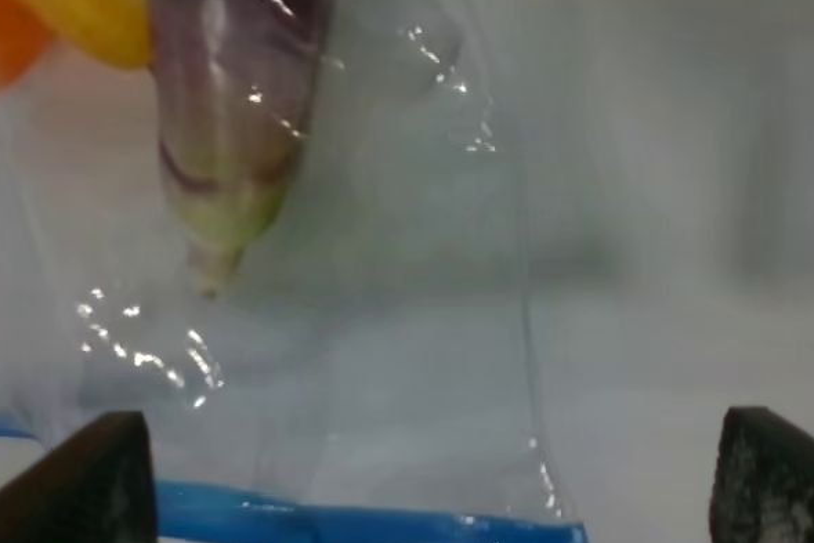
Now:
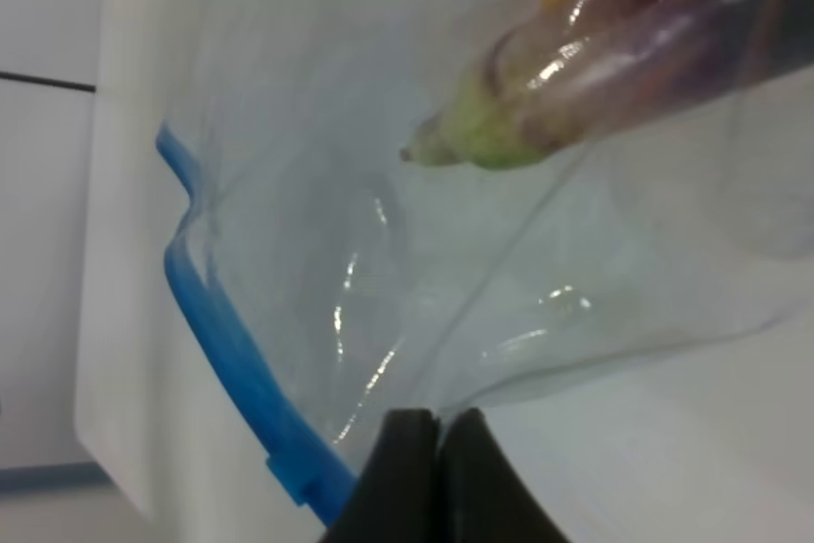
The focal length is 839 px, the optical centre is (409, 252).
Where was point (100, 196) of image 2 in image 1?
out of view
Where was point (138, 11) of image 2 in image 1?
out of view
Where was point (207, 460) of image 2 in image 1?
out of view
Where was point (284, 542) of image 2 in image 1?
out of view
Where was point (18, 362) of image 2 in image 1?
out of view
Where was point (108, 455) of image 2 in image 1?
out of view
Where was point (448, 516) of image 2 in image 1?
on the gripper
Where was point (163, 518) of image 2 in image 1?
out of view
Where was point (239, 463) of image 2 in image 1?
out of view
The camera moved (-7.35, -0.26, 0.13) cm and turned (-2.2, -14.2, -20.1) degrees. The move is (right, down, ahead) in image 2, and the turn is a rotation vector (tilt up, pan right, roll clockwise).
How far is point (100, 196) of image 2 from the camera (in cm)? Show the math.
In image 1: out of view, so can't triangulate
Estimated depth ≈ 61.5 cm
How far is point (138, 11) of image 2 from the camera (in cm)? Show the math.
In image 1: out of view, so can't triangulate
Estimated depth ≈ 55.3 cm
